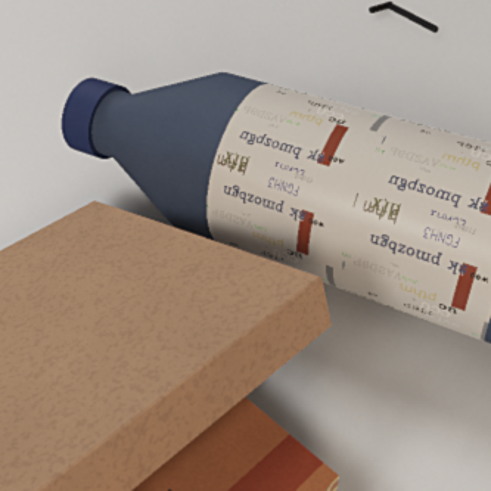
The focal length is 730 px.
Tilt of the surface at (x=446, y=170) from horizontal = 18°
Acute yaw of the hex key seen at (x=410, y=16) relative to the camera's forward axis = 33°
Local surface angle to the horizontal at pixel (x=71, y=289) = 18°
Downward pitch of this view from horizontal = 42°
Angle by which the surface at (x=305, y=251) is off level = 86°
